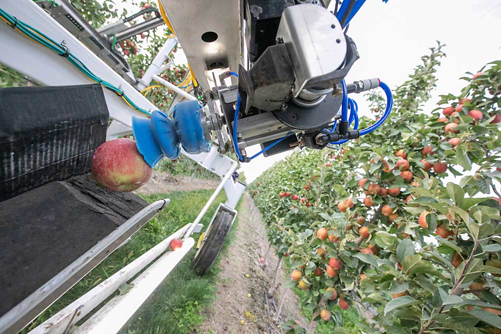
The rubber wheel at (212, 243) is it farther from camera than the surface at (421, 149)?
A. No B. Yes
B
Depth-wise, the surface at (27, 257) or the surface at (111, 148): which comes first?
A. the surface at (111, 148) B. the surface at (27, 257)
B
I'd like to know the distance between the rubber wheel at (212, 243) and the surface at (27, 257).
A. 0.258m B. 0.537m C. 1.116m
C
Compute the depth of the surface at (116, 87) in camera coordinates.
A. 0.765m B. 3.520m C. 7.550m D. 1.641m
A
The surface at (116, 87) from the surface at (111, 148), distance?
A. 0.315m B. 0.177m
A
